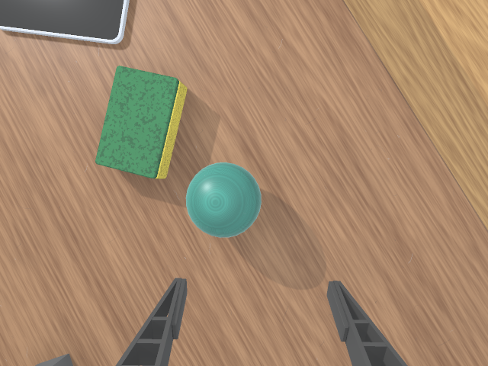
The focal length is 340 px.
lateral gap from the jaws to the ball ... left by 21mm
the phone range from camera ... 354mm
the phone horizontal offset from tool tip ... left by 187mm
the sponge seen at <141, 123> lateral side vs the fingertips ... left
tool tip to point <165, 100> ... 216mm
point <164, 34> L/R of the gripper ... left
